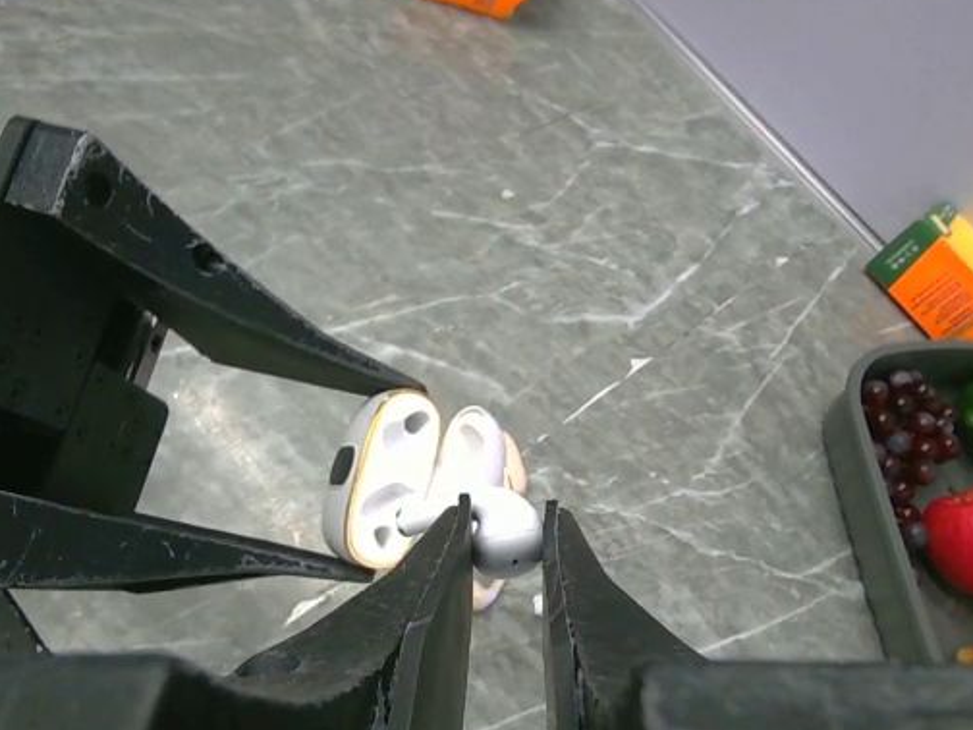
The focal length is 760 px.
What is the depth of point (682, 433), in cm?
57.1
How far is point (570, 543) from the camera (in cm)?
12.1
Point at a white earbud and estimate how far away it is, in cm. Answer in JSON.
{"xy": [504, 518], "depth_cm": 14.8}
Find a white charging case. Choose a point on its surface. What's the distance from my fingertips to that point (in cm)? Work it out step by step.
Where the fingertips would meet: at (506, 526), depth ≈ 14.9 cm
White charging case: at (389, 450), depth ≈ 22.1 cm
Forward = object depth - fingertip depth = 22.1 - 14.9 = 7.2 cm
Right of the fingertips ≈ -3.7 cm
Down from the fingertips ≈ -1.3 cm
Distance = sqrt(forward^2 + right^2 + down^2) = sqrt(7.2^2 + (-3.7)^2 + (-1.3)^2) = 8.2 cm
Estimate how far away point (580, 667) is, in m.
0.07
